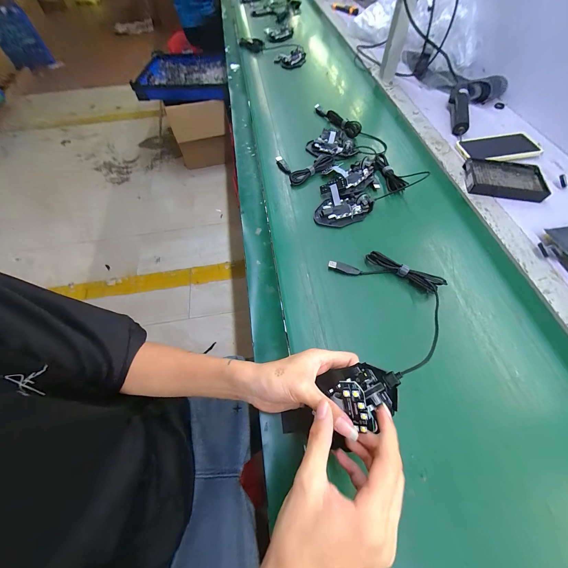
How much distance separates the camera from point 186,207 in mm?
1564

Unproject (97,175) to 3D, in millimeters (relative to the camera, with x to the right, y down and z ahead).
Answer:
(-1251, -730, 1644)

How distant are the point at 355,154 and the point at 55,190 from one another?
2038 millimetres

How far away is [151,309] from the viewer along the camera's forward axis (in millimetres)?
1174

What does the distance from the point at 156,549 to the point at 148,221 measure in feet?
4.973

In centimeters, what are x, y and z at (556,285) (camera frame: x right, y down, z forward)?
(43.1, 0.2, 38.7)

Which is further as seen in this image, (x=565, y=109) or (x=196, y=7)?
(x=196, y=7)

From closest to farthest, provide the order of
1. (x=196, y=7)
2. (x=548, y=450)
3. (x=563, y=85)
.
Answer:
(x=548, y=450) → (x=563, y=85) → (x=196, y=7)

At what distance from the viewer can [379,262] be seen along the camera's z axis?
0.404m

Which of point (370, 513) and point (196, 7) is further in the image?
point (196, 7)

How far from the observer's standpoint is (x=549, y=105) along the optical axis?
32.16 inches

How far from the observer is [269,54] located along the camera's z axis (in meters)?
0.864

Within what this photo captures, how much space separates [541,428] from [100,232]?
1.826 metres

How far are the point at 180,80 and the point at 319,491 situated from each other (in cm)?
193.6

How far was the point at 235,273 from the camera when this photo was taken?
127.3 centimetres

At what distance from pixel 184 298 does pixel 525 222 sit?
4.009ft

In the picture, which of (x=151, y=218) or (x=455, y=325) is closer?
(x=455, y=325)

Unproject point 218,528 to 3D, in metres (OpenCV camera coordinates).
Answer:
(-0.098, 0.369, 0.370)

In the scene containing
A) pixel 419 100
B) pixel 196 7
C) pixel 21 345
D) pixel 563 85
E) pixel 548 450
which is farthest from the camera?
pixel 196 7

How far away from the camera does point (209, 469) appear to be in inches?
15.47

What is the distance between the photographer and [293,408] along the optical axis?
0.302m

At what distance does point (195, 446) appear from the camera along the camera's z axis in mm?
394

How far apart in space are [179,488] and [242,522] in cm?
12.8
